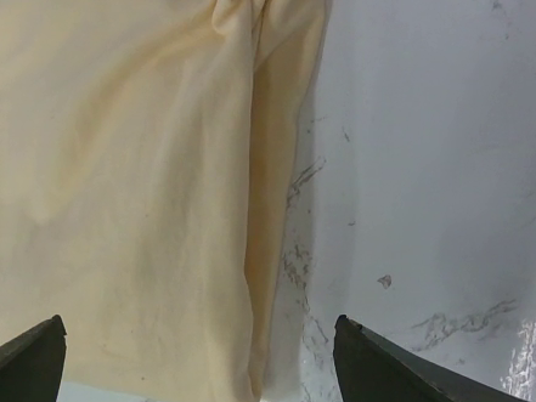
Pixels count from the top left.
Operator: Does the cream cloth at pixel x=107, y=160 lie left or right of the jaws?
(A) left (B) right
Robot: (A)
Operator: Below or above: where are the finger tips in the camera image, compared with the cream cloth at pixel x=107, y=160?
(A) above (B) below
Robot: (B)
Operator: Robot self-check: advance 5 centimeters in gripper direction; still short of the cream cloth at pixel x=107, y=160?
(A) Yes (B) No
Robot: (A)
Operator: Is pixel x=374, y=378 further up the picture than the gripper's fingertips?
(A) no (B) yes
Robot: (A)
